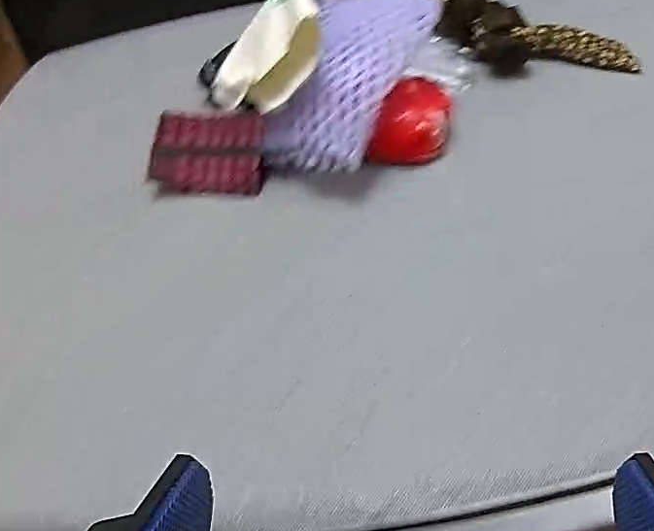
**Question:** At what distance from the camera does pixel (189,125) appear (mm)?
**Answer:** I'd say 369 mm.

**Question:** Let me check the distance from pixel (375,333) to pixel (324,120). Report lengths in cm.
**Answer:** Straight line: 12.8 cm.

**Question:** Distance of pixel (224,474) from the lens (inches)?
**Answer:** I'd estimate 10.0 in.

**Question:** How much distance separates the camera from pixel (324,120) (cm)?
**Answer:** Estimated at 33.6 cm.

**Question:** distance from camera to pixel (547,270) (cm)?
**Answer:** 29.2 cm from the camera.

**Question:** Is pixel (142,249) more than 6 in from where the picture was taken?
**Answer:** Yes.

